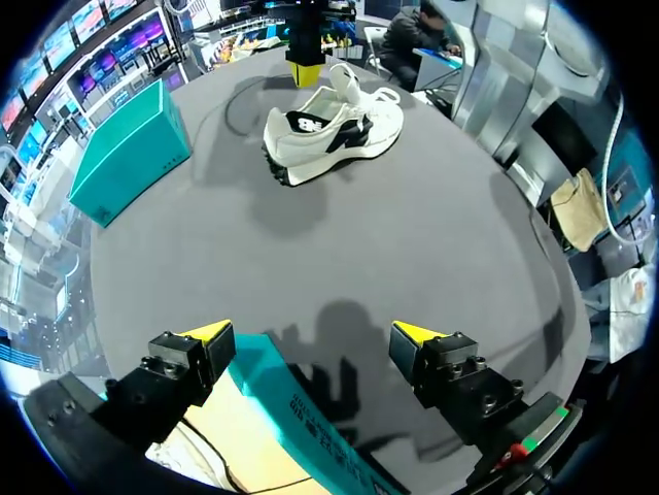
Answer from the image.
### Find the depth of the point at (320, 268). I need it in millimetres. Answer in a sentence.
The point at (320, 268) is at a depth of 294 millimetres.

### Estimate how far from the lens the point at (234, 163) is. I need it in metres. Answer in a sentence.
From where the picture was taken, the point at (234, 163) is about 0.375 metres away.

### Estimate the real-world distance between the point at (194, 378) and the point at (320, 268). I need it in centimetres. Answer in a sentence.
Going straight from the point at (194, 378) to the point at (320, 268) covers 24.4 centimetres.

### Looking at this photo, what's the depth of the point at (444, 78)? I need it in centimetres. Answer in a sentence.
Along the camera's viewing axis, the point at (444, 78) is 81.3 centimetres out.

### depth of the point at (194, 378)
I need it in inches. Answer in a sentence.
Looking through the camera, the point at (194, 378) is about 2.1 inches away.

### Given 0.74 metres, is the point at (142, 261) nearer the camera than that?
Yes

